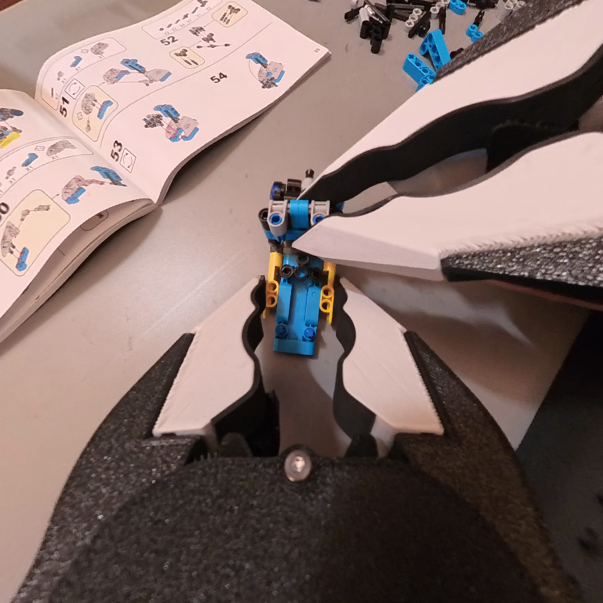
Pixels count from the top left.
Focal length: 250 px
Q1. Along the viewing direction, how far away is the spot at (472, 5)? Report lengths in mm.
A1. That's 221 millimeters.

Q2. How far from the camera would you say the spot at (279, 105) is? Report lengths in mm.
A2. Roughly 190 millimeters from the viewpoint.

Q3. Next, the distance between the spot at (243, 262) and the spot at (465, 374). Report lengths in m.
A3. Estimated: 0.150 meters.

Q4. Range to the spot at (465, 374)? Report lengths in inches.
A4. 5.9 inches, roughly.

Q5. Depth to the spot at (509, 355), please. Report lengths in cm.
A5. 15.2 centimeters, roughly.

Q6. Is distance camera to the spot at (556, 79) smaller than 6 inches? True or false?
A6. true

